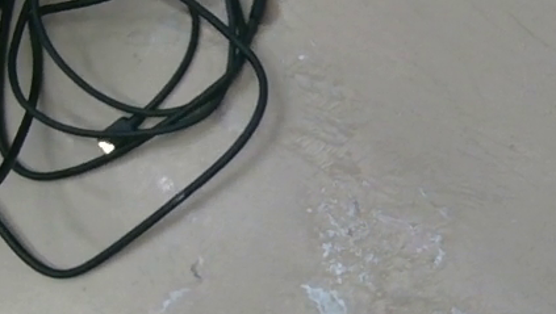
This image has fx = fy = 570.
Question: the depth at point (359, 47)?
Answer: 40.1 cm

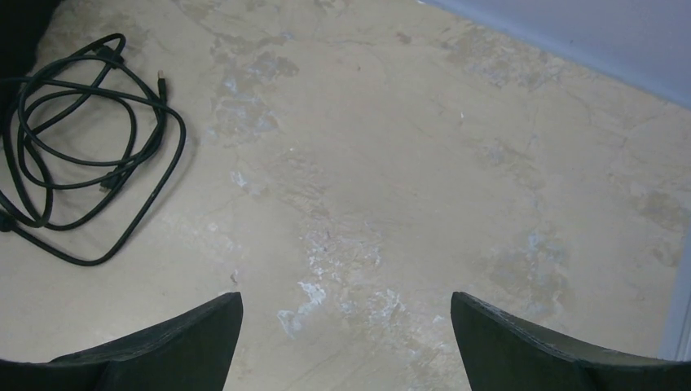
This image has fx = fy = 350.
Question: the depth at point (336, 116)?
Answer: 44.3 cm

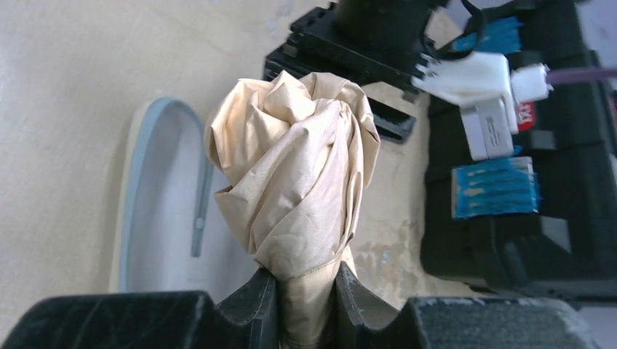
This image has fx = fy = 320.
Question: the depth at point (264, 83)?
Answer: 12.1 cm

